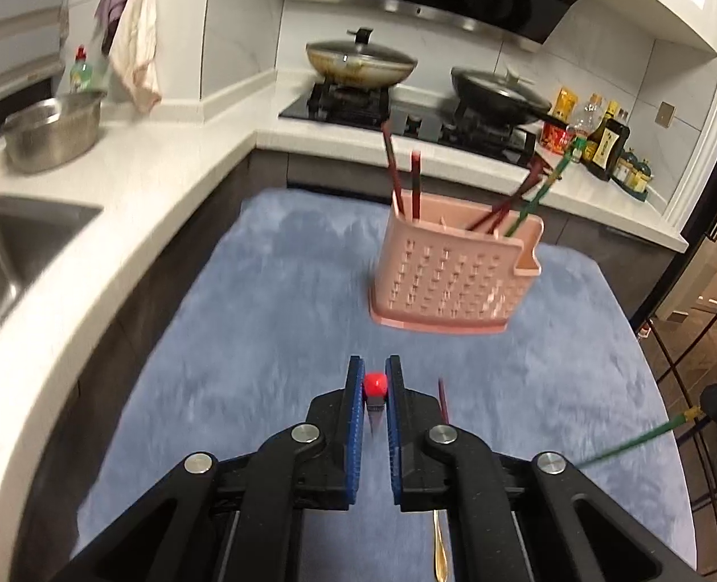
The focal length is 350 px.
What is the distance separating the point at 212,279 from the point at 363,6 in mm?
1082

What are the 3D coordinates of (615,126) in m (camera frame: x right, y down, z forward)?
(0.845, -0.535, 0.827)

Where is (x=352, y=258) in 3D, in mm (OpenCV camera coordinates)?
(-8, -47, 497)

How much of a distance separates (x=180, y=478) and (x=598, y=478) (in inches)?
16.51

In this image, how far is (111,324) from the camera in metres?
0.339

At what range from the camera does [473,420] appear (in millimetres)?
337

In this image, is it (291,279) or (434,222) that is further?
(291,279)

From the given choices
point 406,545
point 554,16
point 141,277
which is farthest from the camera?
point 554,16

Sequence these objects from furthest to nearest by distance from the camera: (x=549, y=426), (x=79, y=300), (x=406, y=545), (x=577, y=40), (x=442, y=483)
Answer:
(x=577, y=40), (x=549, y=426), (x=79, y=300), (x=406, y=545), (x=442, y=483)

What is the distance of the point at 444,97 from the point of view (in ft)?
3.611

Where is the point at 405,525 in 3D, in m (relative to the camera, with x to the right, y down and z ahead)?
(0.038, 0.205, 0.252)

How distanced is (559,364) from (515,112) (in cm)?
71.7

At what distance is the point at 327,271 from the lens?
0.471 meters

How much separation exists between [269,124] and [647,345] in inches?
72.86

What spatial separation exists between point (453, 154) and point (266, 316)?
1.955ft

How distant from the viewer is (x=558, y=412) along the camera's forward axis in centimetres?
35.1

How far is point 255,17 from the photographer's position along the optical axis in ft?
2.427

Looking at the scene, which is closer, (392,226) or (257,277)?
(392,226)

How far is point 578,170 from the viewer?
37.58 inches

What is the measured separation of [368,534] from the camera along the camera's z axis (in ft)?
0.801

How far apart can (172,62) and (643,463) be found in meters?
1.102

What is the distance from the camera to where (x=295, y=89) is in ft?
3.330
